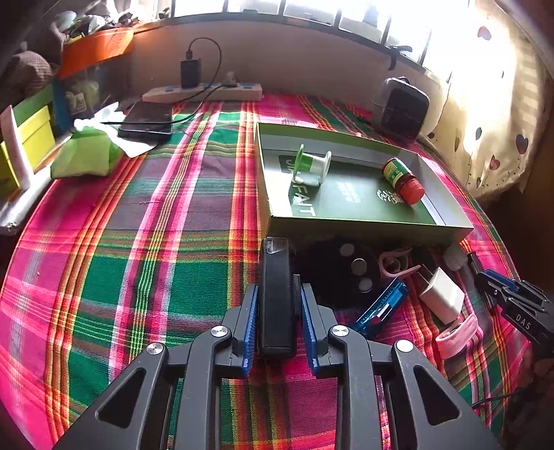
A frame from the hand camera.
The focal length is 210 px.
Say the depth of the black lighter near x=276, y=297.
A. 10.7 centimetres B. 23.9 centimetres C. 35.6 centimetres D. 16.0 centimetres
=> A.
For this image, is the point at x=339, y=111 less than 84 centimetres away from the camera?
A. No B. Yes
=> B.
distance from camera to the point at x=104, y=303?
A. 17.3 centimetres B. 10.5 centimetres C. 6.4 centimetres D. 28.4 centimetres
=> B.
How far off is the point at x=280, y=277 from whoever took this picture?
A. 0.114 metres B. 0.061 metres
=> A.
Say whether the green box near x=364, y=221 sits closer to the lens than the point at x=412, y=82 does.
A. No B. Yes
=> B.
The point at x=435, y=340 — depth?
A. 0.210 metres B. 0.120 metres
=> B.
